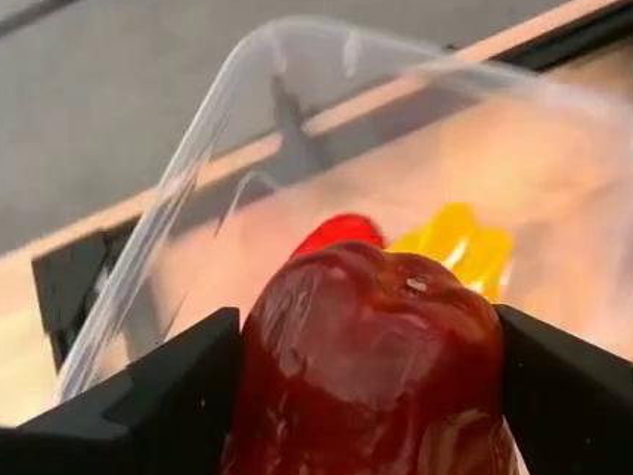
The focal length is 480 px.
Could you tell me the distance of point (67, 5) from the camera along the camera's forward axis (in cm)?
173.2

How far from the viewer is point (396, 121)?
0.363 meters

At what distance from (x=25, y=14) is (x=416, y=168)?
1989 millimetres

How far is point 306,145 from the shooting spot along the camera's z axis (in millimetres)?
368

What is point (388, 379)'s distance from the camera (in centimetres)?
8.3

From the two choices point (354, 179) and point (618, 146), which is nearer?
point (618, 146)

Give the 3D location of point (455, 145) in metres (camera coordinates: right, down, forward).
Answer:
(0.103, -0.068, 0.352)

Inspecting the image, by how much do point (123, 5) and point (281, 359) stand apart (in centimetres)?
190.9

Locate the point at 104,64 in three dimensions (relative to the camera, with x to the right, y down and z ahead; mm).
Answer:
(-717, -586, 1617)

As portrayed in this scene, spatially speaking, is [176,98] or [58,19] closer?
[176,98]

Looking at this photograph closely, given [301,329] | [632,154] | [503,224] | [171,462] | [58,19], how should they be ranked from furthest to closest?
[58,19], [503,224], [632,154], [301,329], [171,462]

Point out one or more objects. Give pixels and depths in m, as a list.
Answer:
- container (295, 101): 0.258 m
- dark red fruit (368, 351): 0.085 m

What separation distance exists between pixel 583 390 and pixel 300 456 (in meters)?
0.048

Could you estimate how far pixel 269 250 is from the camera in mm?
359

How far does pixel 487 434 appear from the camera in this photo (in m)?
0.090

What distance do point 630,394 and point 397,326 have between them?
36 millimetres

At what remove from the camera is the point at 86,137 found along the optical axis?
155.0 centimetres

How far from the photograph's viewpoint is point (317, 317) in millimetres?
90
